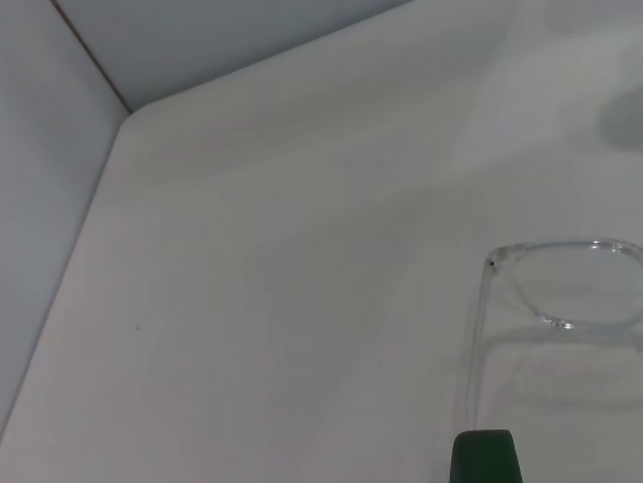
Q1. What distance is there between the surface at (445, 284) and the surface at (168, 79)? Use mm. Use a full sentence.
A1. The 3D distance between the surface at (445, 284) and the surface at (168, 79) comes to 402mm.

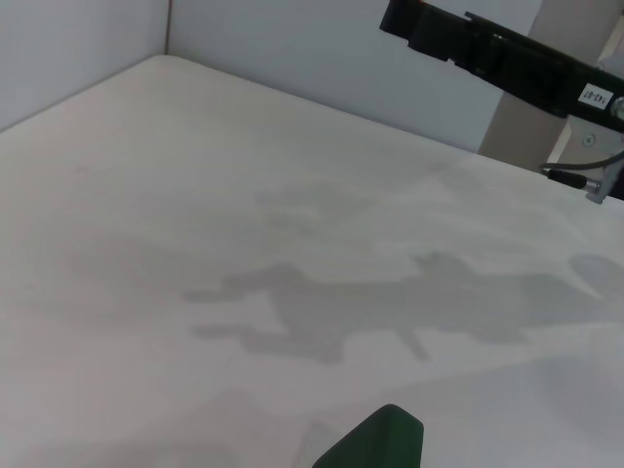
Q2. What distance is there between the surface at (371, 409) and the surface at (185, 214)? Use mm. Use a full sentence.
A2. The 3D distance between the surface at (371, 409) and the surface at (185, 214) comes to 209mm.

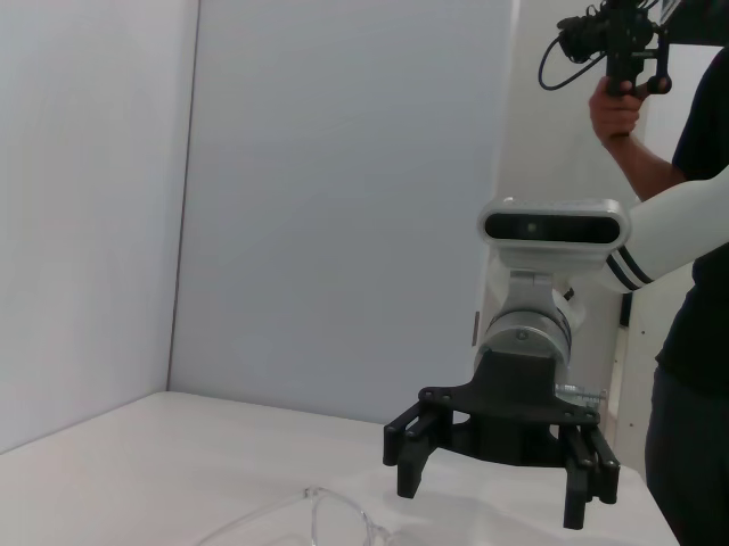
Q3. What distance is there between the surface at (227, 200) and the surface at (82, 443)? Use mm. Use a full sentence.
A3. The 3D distance between the surface at (227, 200) and the surface at (82, 443) comes to 350mm.

